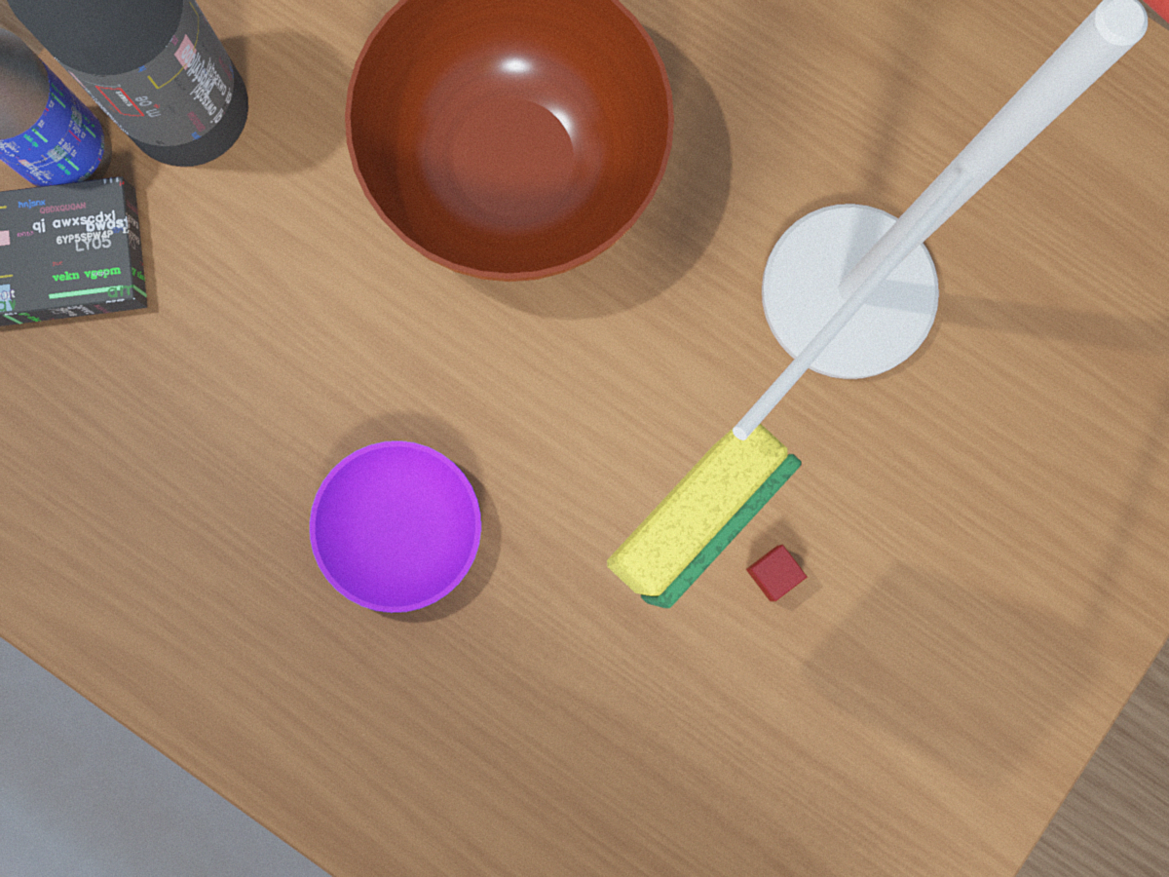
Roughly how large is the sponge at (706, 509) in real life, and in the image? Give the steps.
Real size ≈ 7.6 cm
Endpoints: (633, 589), (775, 436)
Apparent size = √((775 − 633)² + (589 − 436)²) = 209 px
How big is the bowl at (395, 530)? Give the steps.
Real size ≈ 9.7 cm
Endpoints: (395, 441), (395, 611)
Apparent size = 611 − 441 = 170 px
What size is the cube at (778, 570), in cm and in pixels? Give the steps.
Real size ≈ 2.5 cm
Endpoints: (759, 586), (794, 559)
Apparent size = √((794 − 759)² + (586 − 559)²) = 44 px
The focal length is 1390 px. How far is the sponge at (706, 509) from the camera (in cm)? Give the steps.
Depth = focal length × real size / apparent size = 1390 × 7.6 / 209 = 50.5 cm
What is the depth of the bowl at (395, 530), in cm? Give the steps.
Depth = focal length × real size / apparent size = 1390 × 9.7 / 170 = 79.3 cm
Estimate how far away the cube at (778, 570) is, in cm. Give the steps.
Depth = focal length × real size / apparent size = 1390 × 2.5 / 44 = 79.0 cm
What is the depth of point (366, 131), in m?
0.79
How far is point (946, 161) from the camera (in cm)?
84.7
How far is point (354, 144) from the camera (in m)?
0.77
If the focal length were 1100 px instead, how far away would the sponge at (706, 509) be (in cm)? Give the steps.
Depth = focal length × real size / apparent size = 1100 × 7.6 / 209 = 40.0 cm
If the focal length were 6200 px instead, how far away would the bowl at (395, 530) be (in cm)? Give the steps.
Depth = focal length × real size / apparent size = 6200 × 9.7 / 170 = 353.8 cm
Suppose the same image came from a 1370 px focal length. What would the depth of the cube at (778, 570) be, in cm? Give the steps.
Depth = focal length × real size / apparent size = 1370 × 2.5 / 44 = 77.8 cm
